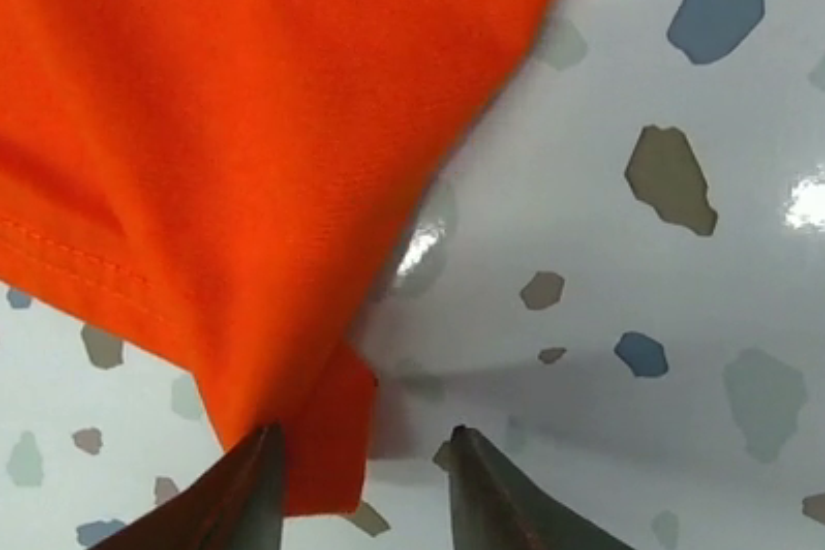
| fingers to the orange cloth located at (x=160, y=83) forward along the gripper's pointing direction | 5.0cm. |
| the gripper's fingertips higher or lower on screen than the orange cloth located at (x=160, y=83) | Lower. |
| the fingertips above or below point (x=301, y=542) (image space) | Above. |
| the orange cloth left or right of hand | Left. |
